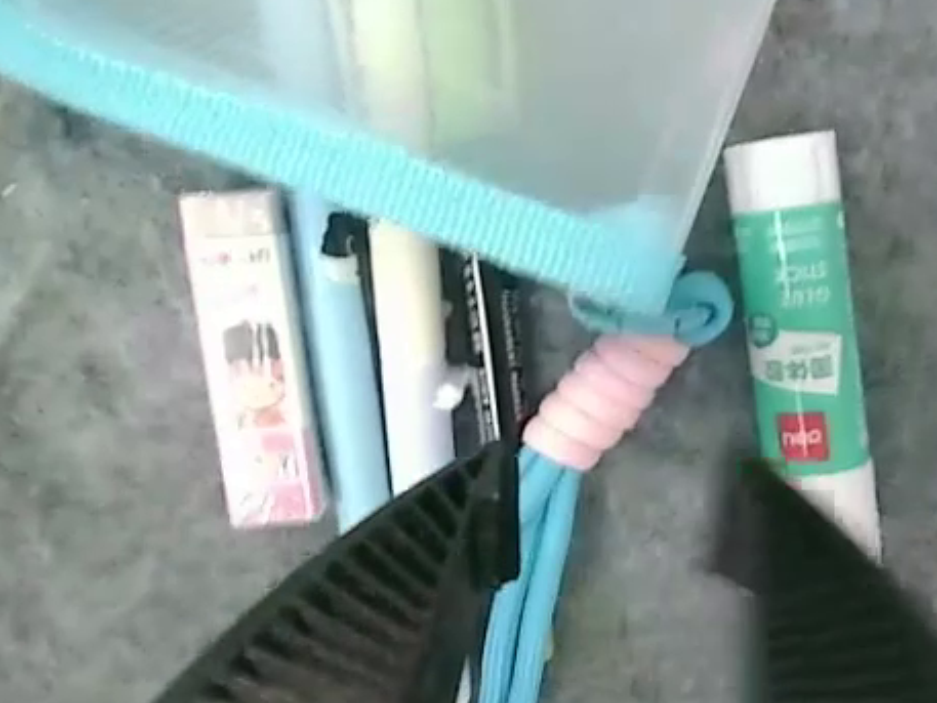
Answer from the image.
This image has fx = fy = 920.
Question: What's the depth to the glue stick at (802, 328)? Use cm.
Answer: 17.1 cm

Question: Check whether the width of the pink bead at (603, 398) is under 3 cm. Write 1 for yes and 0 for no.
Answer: 1

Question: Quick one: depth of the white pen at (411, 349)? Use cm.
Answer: 17.5 cm

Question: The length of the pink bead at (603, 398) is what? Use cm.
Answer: 3.0 cm

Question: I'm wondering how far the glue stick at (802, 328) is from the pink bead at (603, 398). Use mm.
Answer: 39 mm

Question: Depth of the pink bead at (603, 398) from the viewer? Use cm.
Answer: 17.0 cm

